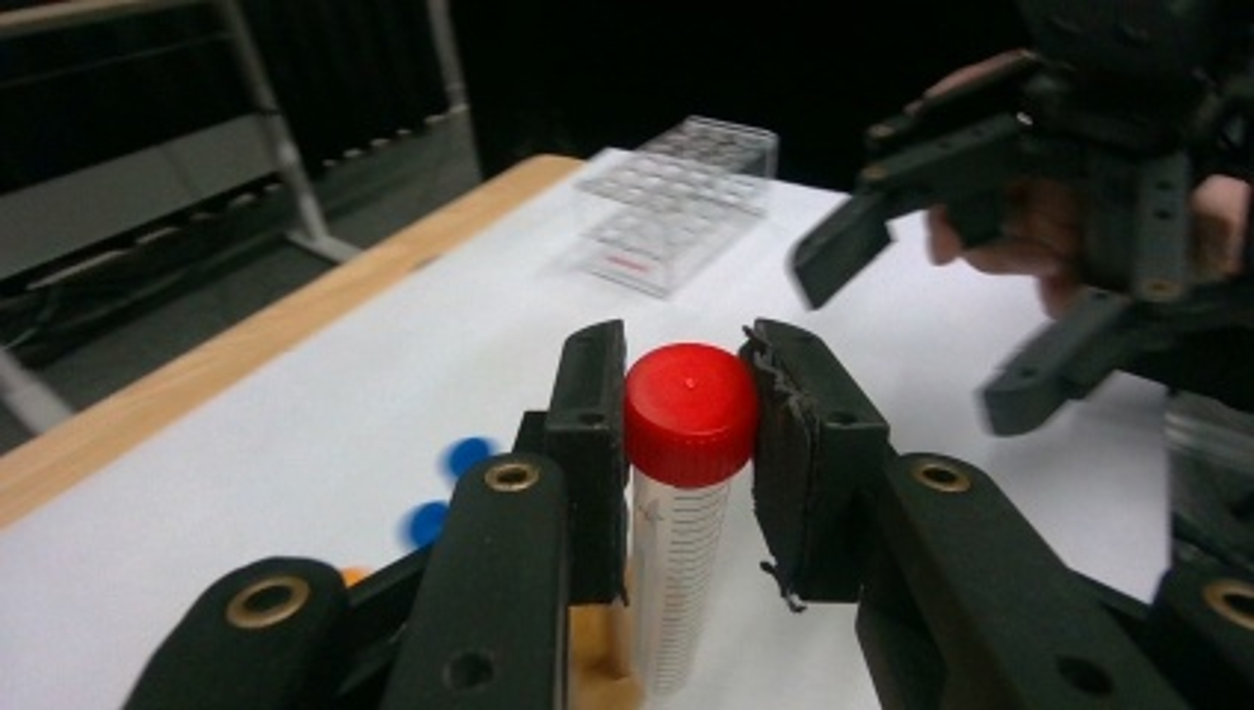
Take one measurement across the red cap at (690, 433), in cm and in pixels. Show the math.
Real size ≈ 2.2 cm
Endpoints: (690, 344), (690, 486)
Size in pixels = 486 - 344 = 142 px
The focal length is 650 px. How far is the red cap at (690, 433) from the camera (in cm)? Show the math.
Distance from the camera = focal length * real size / size in pixels = 650 * 2.2 / 142 = 10.1 cm
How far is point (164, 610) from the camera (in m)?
0.292
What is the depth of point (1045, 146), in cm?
20.3
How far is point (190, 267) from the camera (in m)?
1.791
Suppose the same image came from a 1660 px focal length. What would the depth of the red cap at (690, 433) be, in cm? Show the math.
Distance from the camera = focal length * real size / size in pixels = 1660 * 2.2 / 142 = 25.7 cm
